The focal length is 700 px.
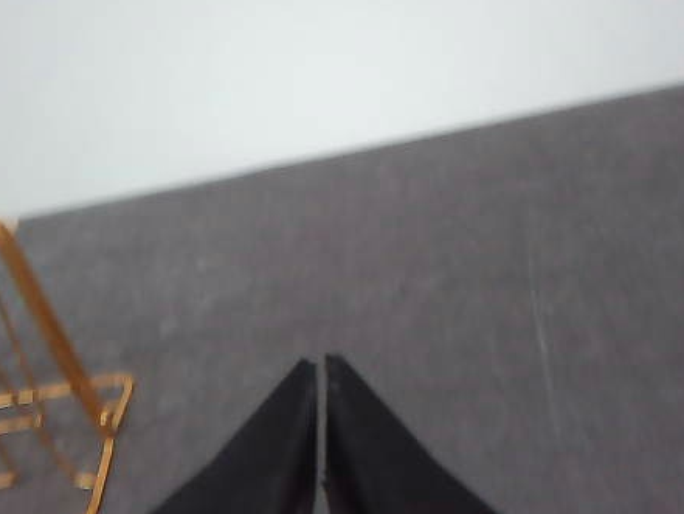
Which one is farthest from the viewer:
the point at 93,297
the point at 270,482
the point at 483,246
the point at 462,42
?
the point at 462,42

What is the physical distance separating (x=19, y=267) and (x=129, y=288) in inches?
9.29

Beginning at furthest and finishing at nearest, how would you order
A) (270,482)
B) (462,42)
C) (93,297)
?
1. (462,42)
2. (93,297)
3. (270,482)

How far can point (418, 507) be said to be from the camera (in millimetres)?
80

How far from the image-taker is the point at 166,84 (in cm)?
72.3

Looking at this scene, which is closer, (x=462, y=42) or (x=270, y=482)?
(x=270, y=482)

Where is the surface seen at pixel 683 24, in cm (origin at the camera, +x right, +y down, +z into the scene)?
(34.3, -23.5, 70.9)

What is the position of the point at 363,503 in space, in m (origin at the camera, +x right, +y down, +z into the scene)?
(0.002, 0.028, 0.082)

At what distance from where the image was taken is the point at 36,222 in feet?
2.534

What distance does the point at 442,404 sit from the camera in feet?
1.390

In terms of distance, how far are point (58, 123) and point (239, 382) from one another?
0.425 meters

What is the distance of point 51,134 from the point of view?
0.749 metres

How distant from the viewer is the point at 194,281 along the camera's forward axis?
595 mm

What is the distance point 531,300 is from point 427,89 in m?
0.325

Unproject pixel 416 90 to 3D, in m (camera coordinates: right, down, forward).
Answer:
(0.079, -0.176, 0.737)

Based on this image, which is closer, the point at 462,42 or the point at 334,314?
the point at 334,314

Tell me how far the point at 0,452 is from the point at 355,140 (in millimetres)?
466

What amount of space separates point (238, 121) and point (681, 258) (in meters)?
0.453

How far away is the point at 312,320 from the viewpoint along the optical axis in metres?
0.518

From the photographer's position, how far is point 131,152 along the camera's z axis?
76.3 cm

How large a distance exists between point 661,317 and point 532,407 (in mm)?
112

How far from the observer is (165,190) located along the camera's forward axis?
77.9cm
